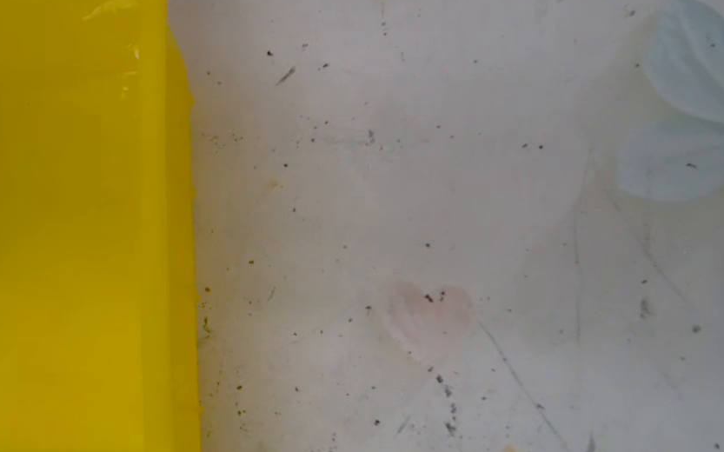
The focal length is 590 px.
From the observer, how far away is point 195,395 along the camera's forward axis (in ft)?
0.767

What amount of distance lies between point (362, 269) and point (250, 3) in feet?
0.457

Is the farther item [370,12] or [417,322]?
[370,12]

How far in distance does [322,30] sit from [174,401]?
187mm

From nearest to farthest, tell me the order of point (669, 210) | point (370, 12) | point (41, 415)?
point (41, 415)
point (669, 210)
point (370, 12)

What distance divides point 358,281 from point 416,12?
0.122 m

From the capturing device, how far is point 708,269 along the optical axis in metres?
0.266

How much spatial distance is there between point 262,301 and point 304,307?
0.019 meters

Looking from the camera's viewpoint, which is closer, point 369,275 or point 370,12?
point 369,275

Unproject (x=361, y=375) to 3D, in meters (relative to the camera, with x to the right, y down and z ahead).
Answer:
(-0.002, 0.059, 0.249)

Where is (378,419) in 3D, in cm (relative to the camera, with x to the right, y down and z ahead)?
(0.6, 7.5, 24.4)

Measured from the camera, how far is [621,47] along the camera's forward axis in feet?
0.963

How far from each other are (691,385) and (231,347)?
0.570ft

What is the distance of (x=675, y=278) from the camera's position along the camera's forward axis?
0.265 metres

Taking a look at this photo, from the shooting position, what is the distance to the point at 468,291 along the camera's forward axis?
261 millimetres

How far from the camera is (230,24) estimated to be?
0.297 metres

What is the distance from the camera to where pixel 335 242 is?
26.6 cm

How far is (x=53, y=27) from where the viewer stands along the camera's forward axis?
244 mm

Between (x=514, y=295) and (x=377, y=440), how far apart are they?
0.078 m

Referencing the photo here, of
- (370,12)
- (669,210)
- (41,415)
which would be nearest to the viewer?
(41,415)

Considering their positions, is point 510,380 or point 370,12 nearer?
point 510,380

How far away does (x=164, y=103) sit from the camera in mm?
202

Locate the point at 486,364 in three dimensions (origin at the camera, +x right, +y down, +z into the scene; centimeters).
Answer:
(4.7, 5.3, 25.2)
